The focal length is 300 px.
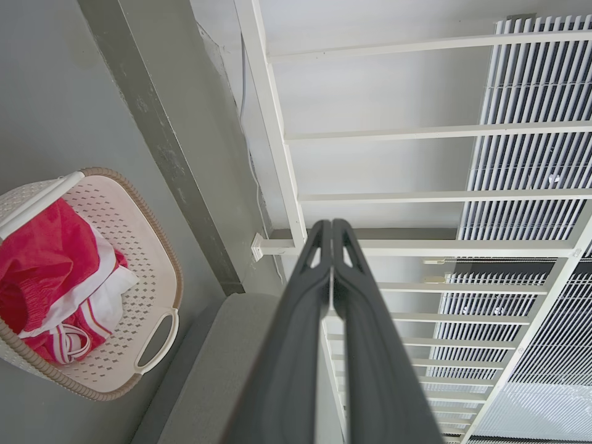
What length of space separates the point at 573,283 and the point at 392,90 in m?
0.892

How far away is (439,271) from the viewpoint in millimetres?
1021

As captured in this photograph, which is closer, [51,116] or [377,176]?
[51,116]

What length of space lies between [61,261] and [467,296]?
112.9 centimetres

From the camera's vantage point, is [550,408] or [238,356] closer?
[238,356]

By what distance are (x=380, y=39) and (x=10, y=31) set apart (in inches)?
29.02

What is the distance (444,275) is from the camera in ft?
3.351

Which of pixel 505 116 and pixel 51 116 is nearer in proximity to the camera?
pixel 51 116

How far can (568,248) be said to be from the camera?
0.791m

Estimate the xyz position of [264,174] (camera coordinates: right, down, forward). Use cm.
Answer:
(-11.2, -17.4, 110.3)

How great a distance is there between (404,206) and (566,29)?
67.1 centimetres

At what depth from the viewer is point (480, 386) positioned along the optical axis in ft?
4.187

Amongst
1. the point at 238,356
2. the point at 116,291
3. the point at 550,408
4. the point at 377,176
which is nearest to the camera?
the point at 116,291

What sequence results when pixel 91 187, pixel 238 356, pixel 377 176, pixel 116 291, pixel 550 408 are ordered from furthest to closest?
pixel 550 408, pixel 377 176, pixel 238 356, pixel 116 291, pixel 91 187

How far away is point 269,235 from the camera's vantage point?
1.181 metres

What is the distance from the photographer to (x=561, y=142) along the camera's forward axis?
64.4 cm

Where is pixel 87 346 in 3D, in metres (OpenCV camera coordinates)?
(-0.310, 0.187, 0.468)

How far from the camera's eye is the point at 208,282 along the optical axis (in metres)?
0.892

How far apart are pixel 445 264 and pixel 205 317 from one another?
77.7cm

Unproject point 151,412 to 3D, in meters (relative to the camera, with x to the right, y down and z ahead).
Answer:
(-0.278, 0.368, 0.599)

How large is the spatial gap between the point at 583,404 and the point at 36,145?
226.2 cm

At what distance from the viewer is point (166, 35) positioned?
0.601 metres

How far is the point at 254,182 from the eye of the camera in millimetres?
1043
